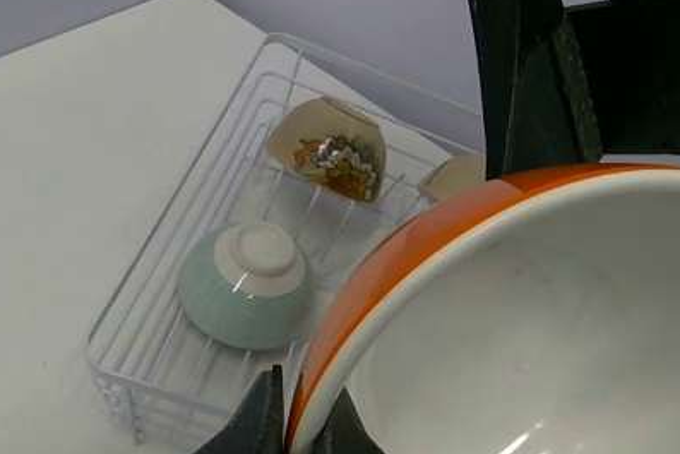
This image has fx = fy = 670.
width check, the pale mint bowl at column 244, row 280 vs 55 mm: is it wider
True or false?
true
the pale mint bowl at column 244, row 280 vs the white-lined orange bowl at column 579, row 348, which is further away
the pale mint bowl
